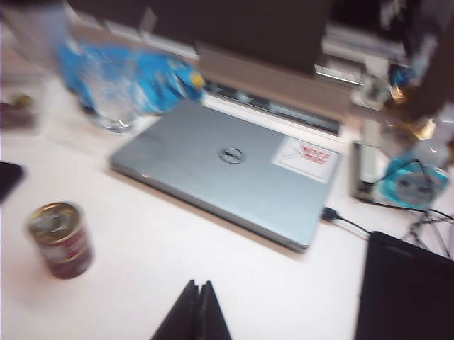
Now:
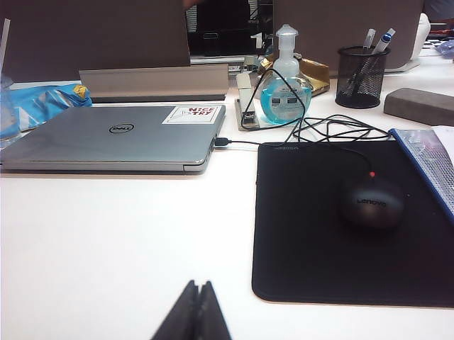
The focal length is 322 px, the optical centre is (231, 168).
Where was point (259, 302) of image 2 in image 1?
out of view
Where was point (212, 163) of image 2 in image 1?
[316, 240]
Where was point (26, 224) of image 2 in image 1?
[130, 258]
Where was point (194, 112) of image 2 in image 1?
[308, 156]
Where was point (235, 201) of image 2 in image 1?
[332, 315]
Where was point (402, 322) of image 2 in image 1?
out of view
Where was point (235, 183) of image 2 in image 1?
[334, 286]
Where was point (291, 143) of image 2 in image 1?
[405, 244]
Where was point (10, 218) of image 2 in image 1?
[116, 243]
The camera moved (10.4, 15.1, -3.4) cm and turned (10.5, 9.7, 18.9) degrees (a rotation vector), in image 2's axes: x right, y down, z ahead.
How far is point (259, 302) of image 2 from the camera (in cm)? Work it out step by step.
In image 1: out of view, so can't triangulate
Estimated depth ≈ 25.8 cm
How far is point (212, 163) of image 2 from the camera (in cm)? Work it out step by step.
In image 1: (316, 240)
Lens distortion: small
Without the rotation = (316, 240) rotated by (-10.5, -9.7, -18.9) degrees = (292, 277)
Parallax in y = 277 - 163 = 114 px
Pixels from centre = 277 - 168 = 109 px
Depth = (focal length · move down - pixels from centre · move ahead) / parallax = (322 · 15.1 - 109 · (-3.4)) / 114 = (4862.2 - (-370.6)) / 114 = 5232.8 / 114 = 45.9 cm
